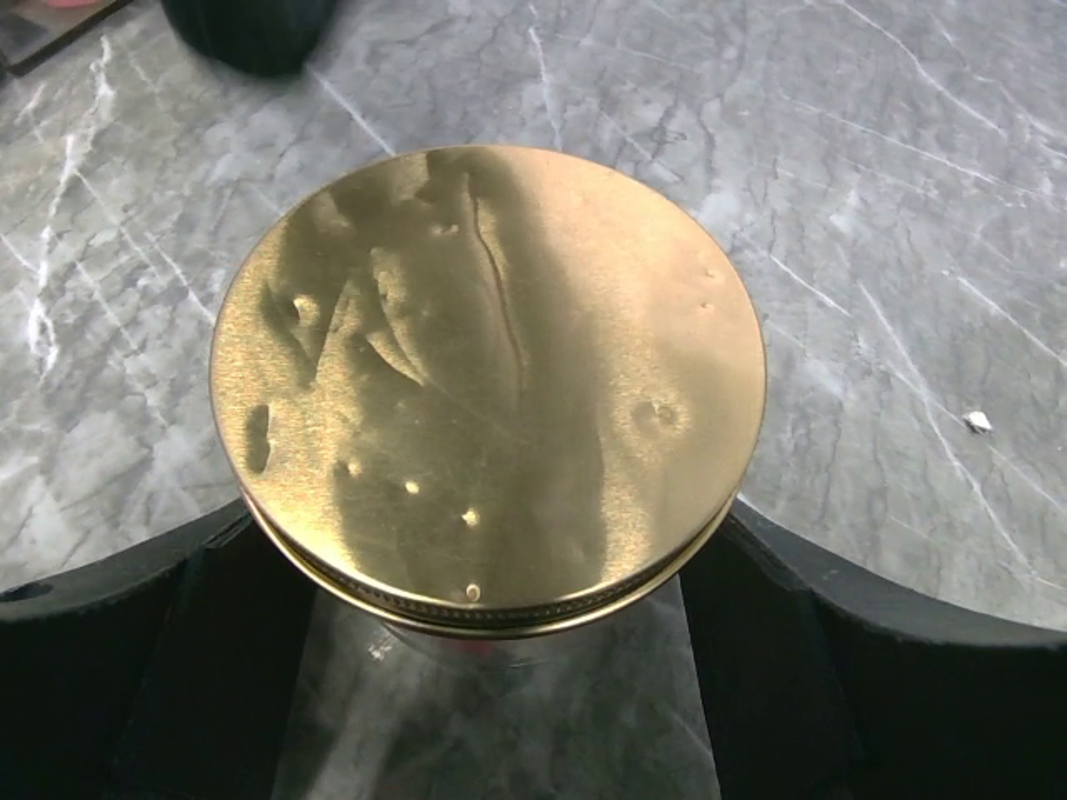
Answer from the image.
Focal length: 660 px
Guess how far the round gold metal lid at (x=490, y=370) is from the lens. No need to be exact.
In camera coordinates, the round gold metal lid at (x=490, y=370) has a depth of 0.09 metres.

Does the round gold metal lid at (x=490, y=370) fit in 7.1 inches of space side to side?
yes

